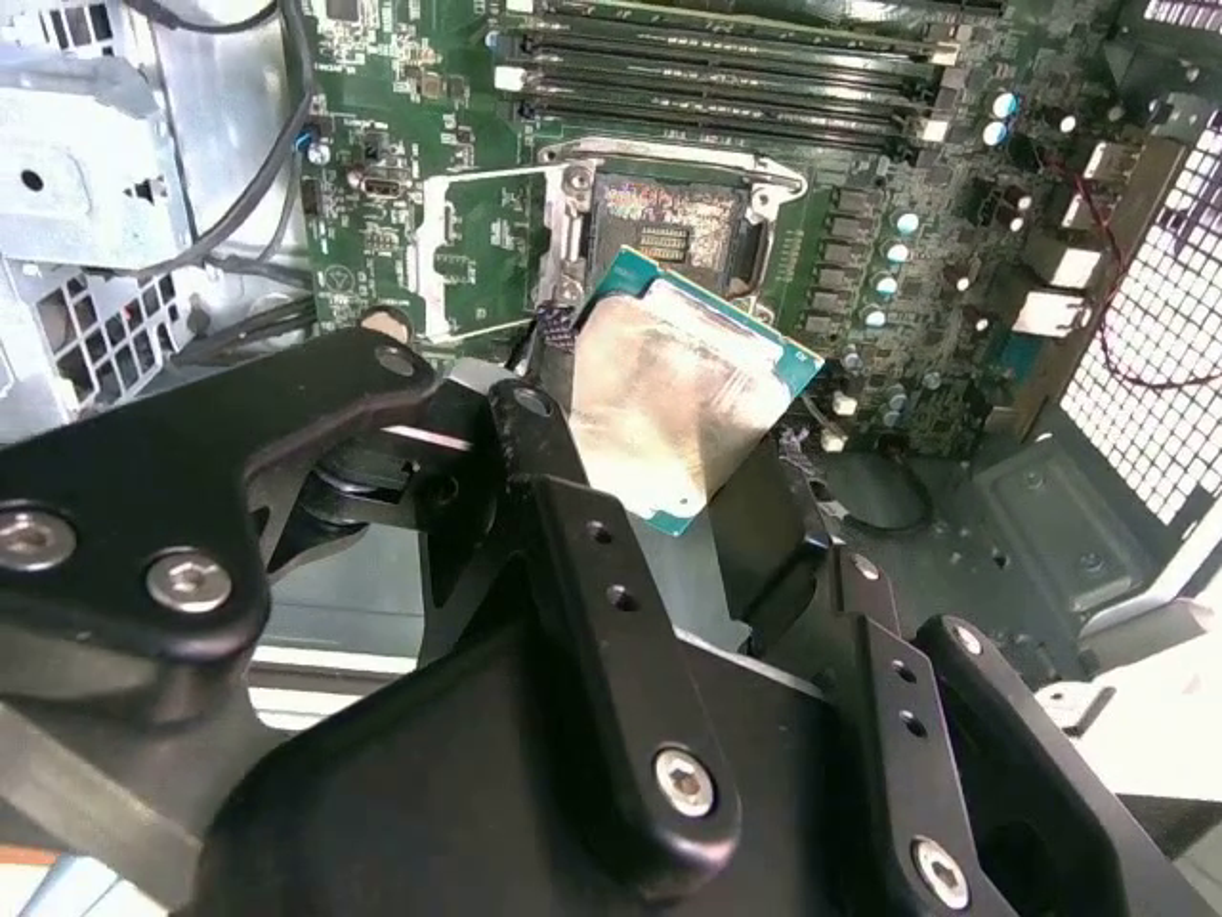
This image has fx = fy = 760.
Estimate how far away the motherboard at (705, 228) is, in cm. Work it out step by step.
Real size ~ 30.1 cm
Endpoints: (310, 228), (1091, 228)
Size in pixels = 1091 - 310 = 781 px
Depth = focal length * real size / size in pixels = 760 * 30.1 / 781 = 29.3 cm
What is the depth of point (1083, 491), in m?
0.27
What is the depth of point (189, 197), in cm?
30.9
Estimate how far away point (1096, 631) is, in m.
0.24
